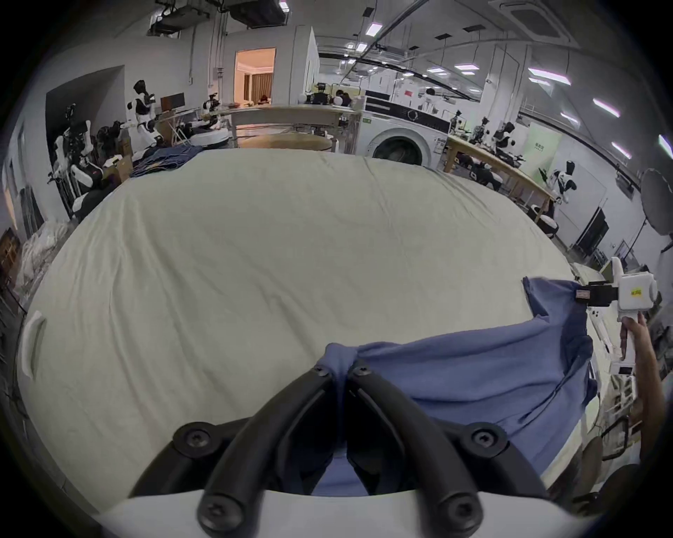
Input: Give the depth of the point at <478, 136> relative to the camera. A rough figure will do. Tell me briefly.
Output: I'd say 134 inches.
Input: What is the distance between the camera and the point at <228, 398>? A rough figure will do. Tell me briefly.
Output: Depth: 6 inches.
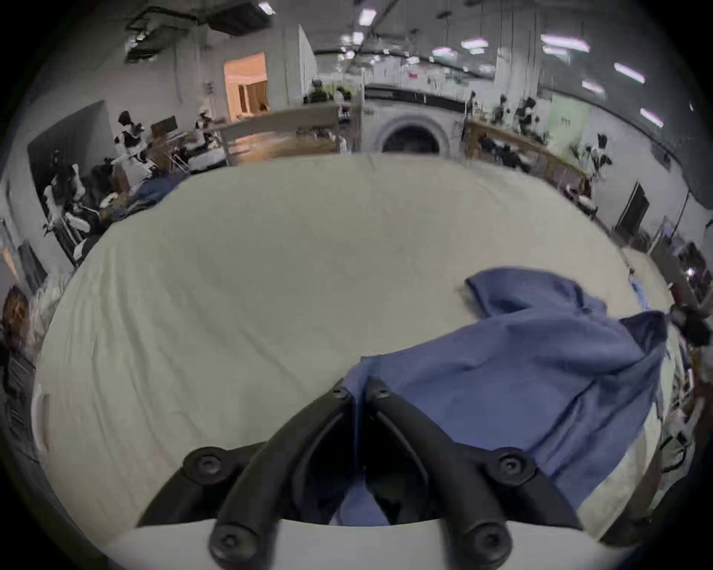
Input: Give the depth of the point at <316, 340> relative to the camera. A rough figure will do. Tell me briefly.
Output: I'd say 8 inches.
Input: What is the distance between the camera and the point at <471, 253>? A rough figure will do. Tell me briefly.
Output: Depth: 11 inches.
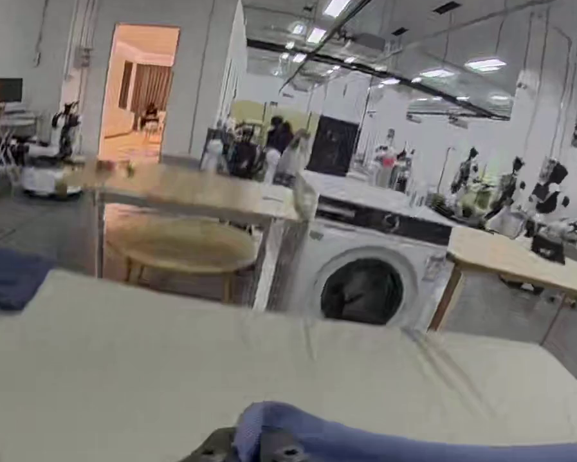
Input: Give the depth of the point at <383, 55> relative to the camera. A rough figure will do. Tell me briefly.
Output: I'd say 312 inches.
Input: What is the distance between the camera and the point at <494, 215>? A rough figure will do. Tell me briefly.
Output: Depth: 201 inches.
